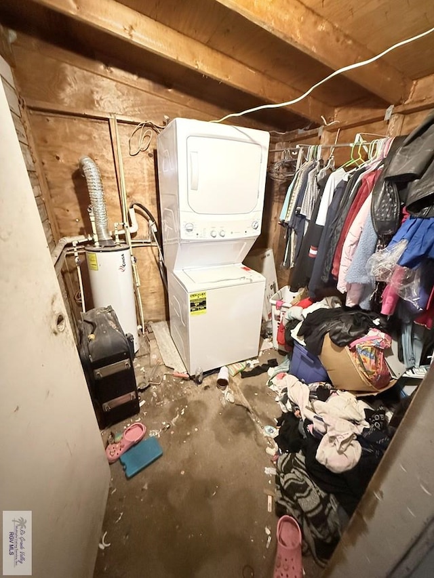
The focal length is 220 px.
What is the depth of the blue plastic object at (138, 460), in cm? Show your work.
Opposite edges: (123, 469), (159, 442)
Actual size ~ 26.2 cm
Size in the image = sqrt((159 - 123)**2 + (469 - 442)**2) = 45 px
Depth = focal length * actual size / size in the image = 220 * 26.2 / 45 = 128.1 cm
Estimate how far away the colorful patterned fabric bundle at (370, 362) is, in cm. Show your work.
Opposite edges: (376, 328), (376, 389)
Actual size ~ 36.4 cm
Size in the image = 389 - 328 = 61 px
Depth = focal length * actual size / size in the image = 220 * 36.4 / 61 = 131.3 cm
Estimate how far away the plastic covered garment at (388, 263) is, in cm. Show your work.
Opposite edges: (401, 240), (378, 282)
Actual size ~ 25.1 cm
Size in the image = sqrt((401 - 378)**2 + (282 - 240)**2) = 48 px
Depth = focal length * actual size / size in the image = 220 * 25.1 / 48 = 115.0 cm
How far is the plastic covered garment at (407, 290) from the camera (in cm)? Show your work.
Opposite edges: (417, 267), (417, 309)
Actual size ~ 21.2 cm
Size in the image = 309 - 267 = 42 px
Depth = focal length * actual size / size in the image = 220 * 21.2 / 42 = 111.0 cm
